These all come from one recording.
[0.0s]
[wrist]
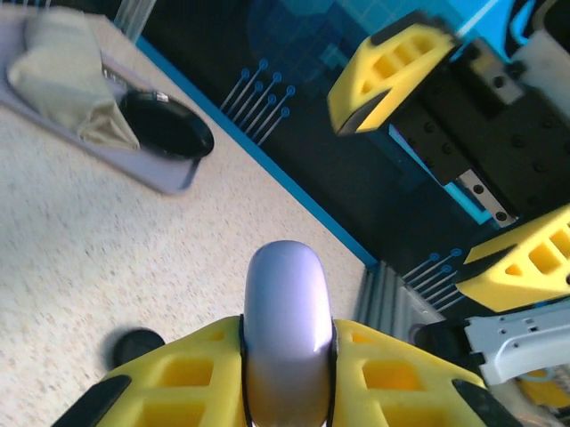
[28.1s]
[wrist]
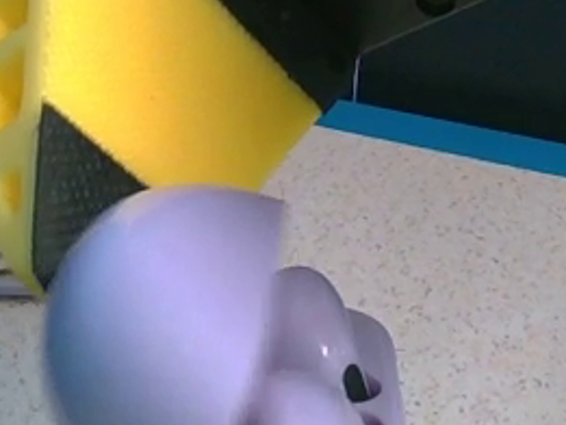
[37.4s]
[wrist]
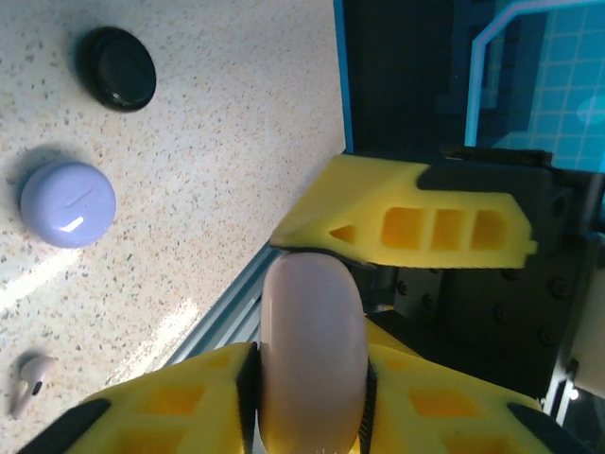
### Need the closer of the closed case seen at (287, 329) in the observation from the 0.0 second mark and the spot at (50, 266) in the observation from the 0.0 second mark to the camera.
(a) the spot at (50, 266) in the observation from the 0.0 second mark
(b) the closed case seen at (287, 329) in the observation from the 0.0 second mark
b

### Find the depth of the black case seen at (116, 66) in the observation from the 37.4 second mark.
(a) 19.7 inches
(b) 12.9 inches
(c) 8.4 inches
c

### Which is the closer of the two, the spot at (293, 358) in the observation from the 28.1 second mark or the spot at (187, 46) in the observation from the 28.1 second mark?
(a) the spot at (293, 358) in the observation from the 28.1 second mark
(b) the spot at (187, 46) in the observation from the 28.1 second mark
a

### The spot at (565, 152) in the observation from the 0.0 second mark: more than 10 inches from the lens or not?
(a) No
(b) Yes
a

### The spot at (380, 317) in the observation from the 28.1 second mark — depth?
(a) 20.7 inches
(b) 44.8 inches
a

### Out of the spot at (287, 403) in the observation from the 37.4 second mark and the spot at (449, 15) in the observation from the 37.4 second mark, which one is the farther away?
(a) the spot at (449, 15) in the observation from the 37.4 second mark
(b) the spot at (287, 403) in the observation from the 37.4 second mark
a

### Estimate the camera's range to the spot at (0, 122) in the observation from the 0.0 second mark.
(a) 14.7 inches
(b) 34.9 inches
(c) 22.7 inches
a

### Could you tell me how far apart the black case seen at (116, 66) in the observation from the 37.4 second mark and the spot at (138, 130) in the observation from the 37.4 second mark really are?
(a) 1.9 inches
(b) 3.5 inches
a

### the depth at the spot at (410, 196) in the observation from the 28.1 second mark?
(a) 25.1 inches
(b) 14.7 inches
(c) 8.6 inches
a

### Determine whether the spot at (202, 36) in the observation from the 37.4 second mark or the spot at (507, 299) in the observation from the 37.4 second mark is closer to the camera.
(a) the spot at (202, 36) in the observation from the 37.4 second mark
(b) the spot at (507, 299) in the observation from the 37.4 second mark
b

